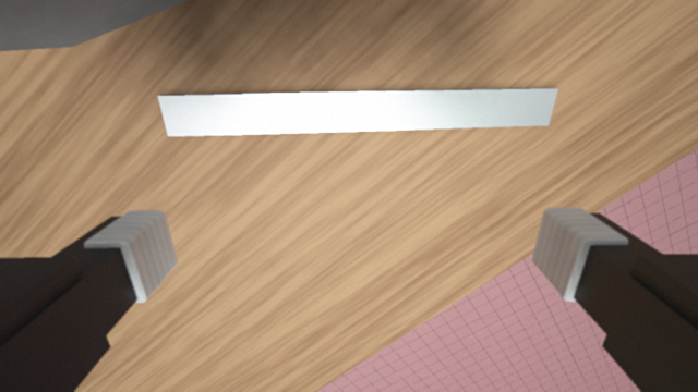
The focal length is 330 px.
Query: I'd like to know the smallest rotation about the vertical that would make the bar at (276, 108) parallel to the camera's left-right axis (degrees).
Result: 0
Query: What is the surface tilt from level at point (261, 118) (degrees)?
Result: 0
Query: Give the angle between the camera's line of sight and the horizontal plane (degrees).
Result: 63
